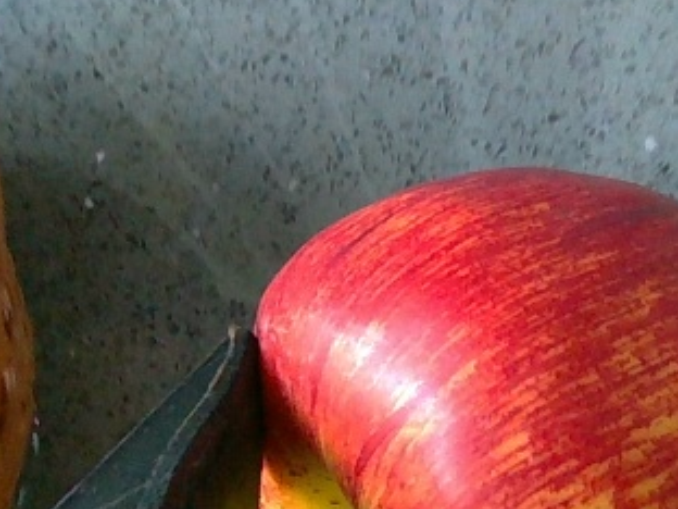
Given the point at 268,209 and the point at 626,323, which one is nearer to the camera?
the point at 626,323

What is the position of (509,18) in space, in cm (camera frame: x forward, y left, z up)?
(24.1, -4.9, 6.8)

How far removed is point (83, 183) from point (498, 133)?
0.374ft

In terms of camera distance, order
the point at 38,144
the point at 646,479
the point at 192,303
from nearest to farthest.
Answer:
the point at 646,479
the point at 192,303
the point at 38,144

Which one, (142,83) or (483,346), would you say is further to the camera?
(142,83)

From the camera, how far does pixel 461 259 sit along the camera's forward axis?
0.08 m

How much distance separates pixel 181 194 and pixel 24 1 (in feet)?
0.30

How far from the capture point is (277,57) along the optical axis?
251mm

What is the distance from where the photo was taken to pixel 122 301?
0.761 ft

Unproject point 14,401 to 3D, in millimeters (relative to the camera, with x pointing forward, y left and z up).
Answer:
(184, 64, -29)

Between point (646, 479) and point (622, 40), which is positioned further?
point (622, 40)

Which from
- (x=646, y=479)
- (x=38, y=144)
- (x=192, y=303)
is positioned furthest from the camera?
(x=38, y=144)

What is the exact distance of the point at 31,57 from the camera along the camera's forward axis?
0.877 feet

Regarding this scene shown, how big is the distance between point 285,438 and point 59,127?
188mm

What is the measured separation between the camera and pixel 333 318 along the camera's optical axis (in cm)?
8.9

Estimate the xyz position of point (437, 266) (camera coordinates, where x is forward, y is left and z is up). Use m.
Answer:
(0.085, -0.010, -0.001)

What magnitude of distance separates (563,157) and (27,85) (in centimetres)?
15.7

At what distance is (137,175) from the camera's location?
245 mm

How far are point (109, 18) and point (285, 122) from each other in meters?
0.07

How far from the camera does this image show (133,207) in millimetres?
242

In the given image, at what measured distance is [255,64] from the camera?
251mm

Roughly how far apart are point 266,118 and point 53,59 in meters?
0.07

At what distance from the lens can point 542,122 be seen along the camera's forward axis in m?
0.23
